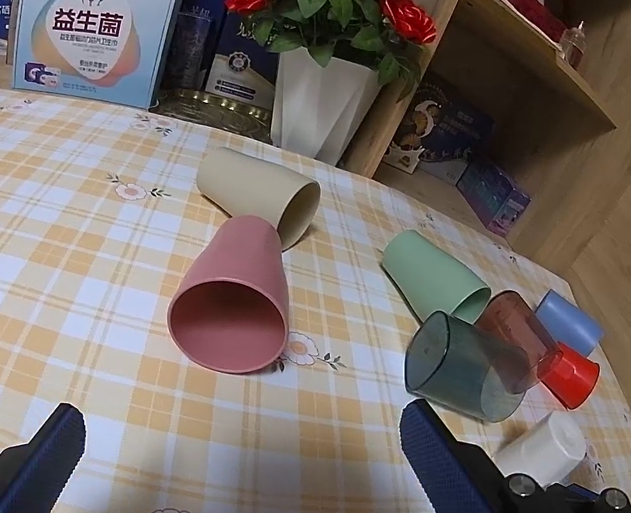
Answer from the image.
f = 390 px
Prompt: quick q: the spot at (481, 268) farther from cam than the spot at (372, 367)? Write 1 for yes and 0 for no.
Response: 1

Prompt: Where along the depth axis is the spot at (331, 356), counting from the camera? [meters]
Response: approx. 0.290 m

Prompt: In this photo, does the spot at (513, 103) lie less than 0.3 m from the point the shot was taken from? Write 1 for yes and 0 for no.
Response: 0

Prompt: which of the spot at (371, 136) and the spot at (322, 349) does the camera see from farther away
Response: the spot at (371, 136)

Prompt: is the spot at (209, 411) closer than 0.39 m to the camera
Write 1 for yes and 0 for no.
Response: 1

